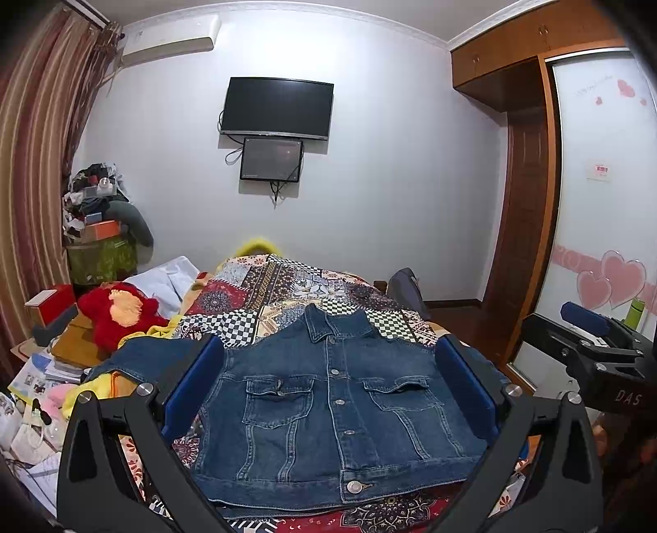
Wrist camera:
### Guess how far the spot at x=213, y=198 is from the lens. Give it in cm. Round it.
165cm

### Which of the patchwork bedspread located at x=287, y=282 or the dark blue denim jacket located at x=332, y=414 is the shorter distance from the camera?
the dark blue denim jacket

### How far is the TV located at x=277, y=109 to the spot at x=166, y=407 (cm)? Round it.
183cm

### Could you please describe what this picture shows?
A robot gripper is positioned over a denim garment laid out on a patchwork-covered bed in a cluttered bedroom with screens mounted on the wall.

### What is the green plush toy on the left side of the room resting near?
The plush toy is red, not green.

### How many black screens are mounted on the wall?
There are two black screens mounted on the wall.

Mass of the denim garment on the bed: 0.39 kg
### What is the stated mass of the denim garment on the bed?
0.39 kg

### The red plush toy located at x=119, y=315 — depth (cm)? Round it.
55cm

